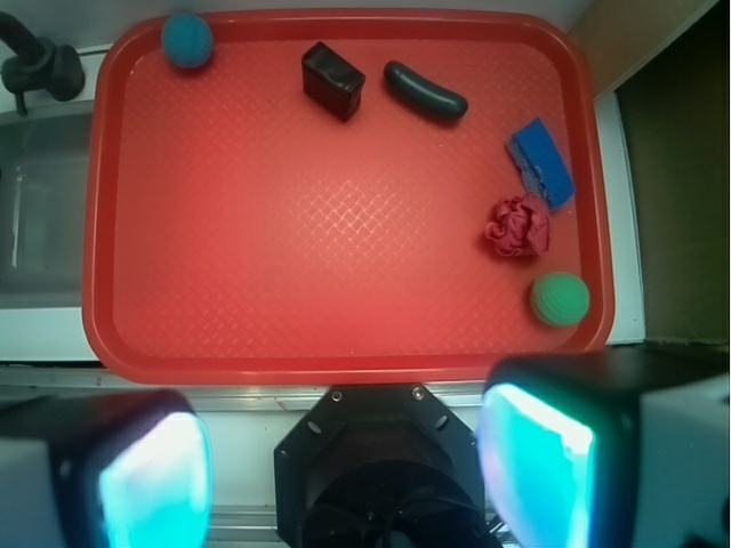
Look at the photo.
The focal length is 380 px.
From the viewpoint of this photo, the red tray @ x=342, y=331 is 29.6 centimeters away.
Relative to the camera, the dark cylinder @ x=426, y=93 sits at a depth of 29.9 centimeters.
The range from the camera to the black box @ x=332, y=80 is 27.5 centimeters.
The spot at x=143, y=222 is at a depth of 30.1 centimeters.
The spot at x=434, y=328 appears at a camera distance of 29.8 centimeters.
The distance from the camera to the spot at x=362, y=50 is 31.7 centimeters.
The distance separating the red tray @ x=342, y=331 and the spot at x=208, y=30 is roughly 26.5 centimeters.
